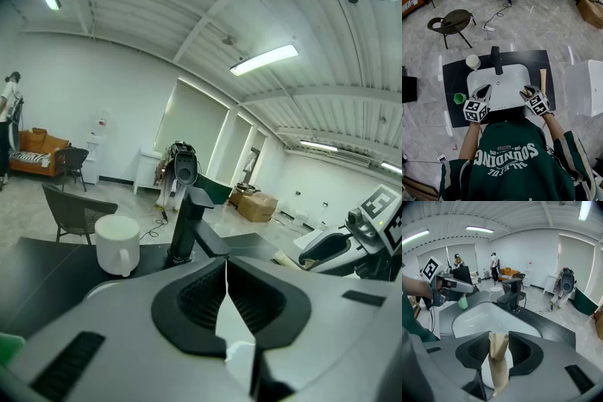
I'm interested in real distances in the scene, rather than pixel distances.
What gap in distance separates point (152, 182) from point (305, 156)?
523.4cm

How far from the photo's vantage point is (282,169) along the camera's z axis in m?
4.818

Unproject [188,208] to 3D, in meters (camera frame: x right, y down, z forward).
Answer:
(-0.027, 0.017, 0.279)

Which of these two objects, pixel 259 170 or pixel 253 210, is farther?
pixel 259 170

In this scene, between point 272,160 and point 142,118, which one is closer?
point 142,118

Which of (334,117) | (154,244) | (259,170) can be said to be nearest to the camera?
(154,244)

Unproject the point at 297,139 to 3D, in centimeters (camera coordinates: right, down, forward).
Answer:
(341.5, -225.9, 364.1)

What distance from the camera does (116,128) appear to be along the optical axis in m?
2.170

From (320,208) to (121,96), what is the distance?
20.811 ft

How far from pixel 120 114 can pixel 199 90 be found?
183.8 cm

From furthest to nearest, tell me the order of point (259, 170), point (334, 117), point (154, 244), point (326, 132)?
point (259, 170), point (326, 132), point (334, 117), point (154, 244)

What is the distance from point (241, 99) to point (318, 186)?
12.830 feet

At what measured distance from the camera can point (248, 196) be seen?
318.3 centimetres

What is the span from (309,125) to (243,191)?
8.018ft

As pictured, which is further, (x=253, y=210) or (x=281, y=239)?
(x=253, y=210)

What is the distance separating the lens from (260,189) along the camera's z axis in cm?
471.9

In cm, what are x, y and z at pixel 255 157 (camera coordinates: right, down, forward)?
(198.9, -162.1, 437.0)

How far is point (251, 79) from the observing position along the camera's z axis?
1926 millimetres

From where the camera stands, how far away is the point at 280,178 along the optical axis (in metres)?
4.910

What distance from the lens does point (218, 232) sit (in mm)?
2049

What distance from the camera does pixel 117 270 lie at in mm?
218

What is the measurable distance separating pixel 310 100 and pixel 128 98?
11.817 feet

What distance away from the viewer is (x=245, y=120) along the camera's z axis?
338.4 centimetres
